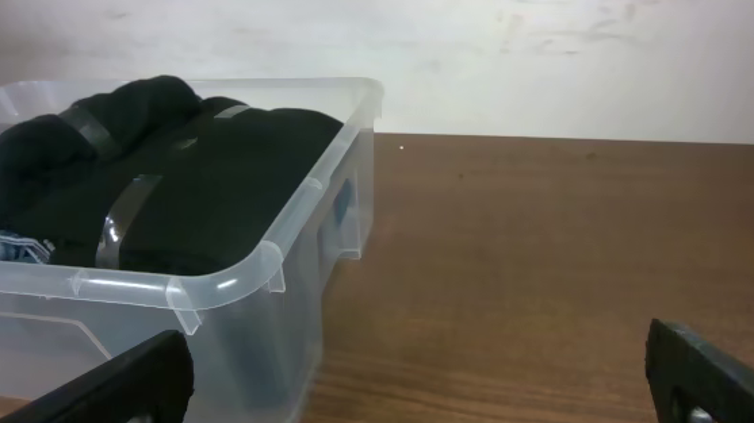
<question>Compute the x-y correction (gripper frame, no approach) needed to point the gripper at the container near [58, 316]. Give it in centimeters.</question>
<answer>left 16.3 centimeters; down 6.9 centimeters</answer>
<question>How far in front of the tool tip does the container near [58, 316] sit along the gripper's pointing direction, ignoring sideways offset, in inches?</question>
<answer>roughly 3.6 inches</answer>
